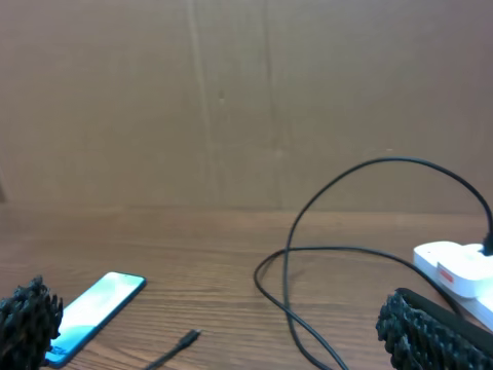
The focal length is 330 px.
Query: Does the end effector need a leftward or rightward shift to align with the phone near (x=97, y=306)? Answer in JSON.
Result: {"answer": "left"}
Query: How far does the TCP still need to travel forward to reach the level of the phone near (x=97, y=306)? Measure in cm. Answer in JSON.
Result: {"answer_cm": 26.3}
